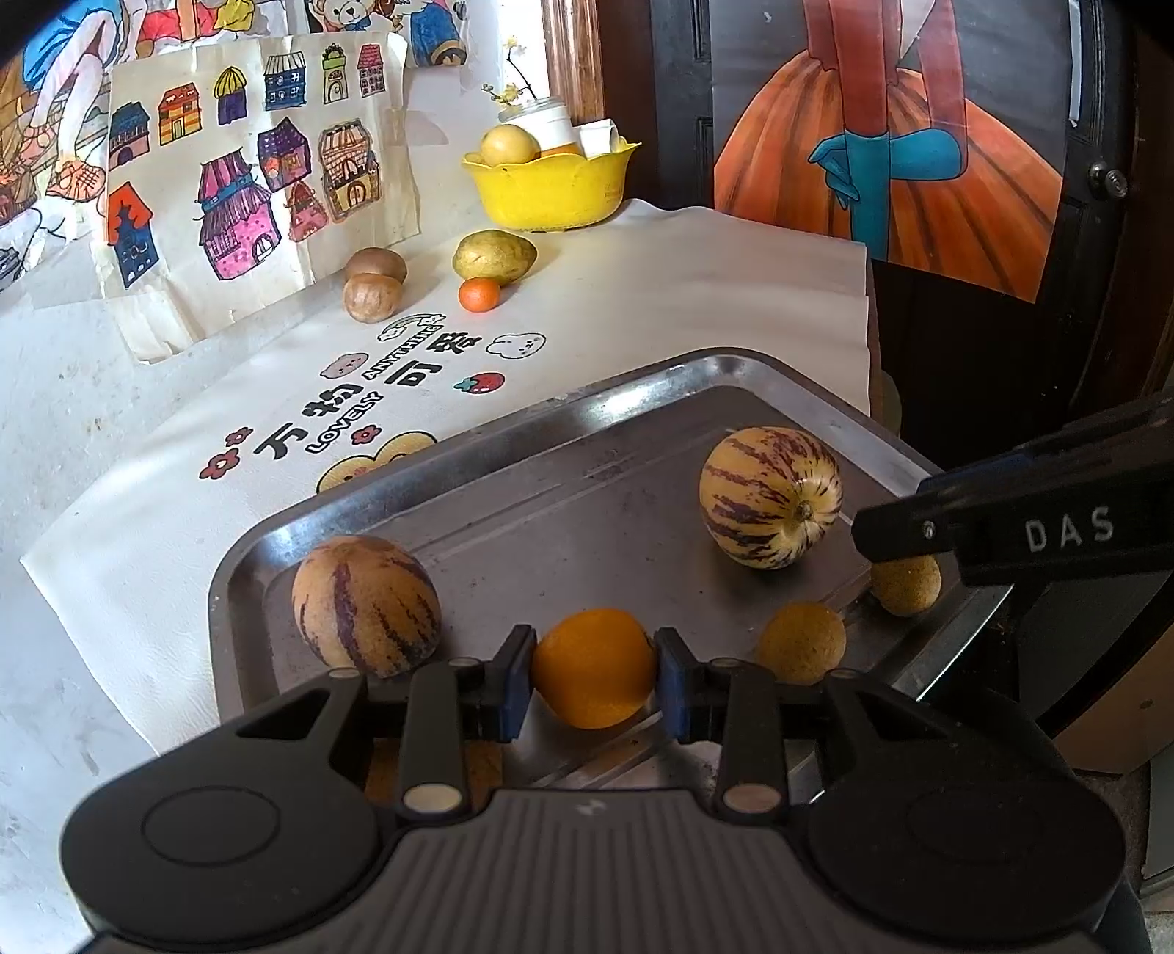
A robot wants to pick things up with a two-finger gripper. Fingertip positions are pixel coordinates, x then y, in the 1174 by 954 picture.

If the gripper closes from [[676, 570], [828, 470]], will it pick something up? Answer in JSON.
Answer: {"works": true}

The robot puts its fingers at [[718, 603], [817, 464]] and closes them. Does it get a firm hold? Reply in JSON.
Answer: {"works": true}

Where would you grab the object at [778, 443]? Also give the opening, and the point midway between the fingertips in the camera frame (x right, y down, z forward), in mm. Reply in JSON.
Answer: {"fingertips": [[674, 478], [860, 539]], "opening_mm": 77, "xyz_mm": [66, 0, 199]}

